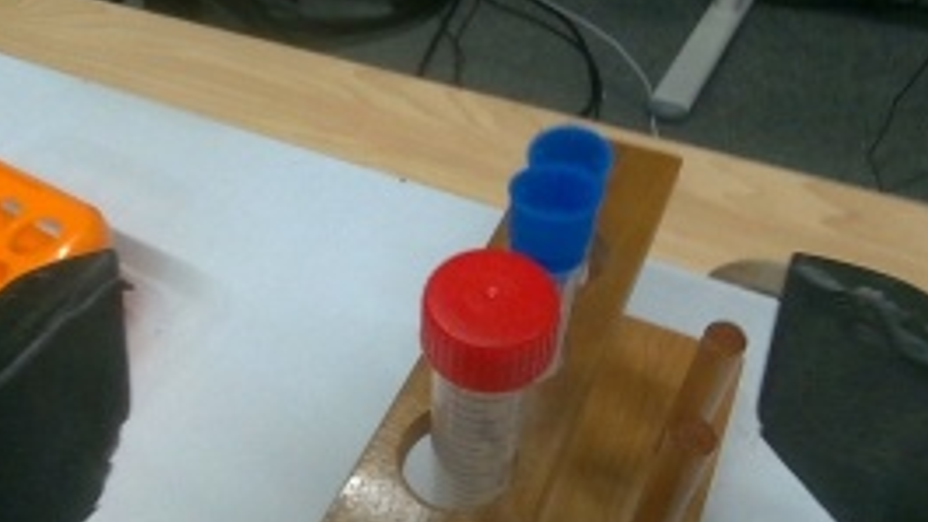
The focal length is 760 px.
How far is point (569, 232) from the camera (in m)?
0.135
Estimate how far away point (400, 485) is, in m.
0.143
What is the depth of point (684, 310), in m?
0.271
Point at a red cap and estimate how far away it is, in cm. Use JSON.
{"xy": [488, 324], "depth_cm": 11.1}
